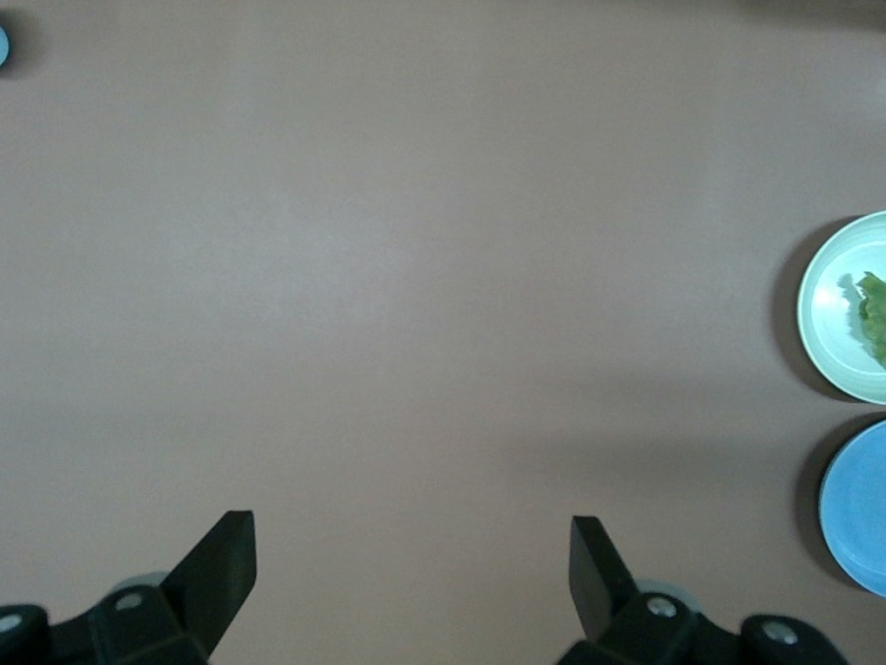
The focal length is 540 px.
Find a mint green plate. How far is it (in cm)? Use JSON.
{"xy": [828, 322], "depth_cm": 55.1}
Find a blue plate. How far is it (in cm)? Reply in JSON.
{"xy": [853, 485], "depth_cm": 55.3}
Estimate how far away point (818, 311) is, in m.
0.550
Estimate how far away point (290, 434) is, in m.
0.580
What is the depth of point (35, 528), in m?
0.593
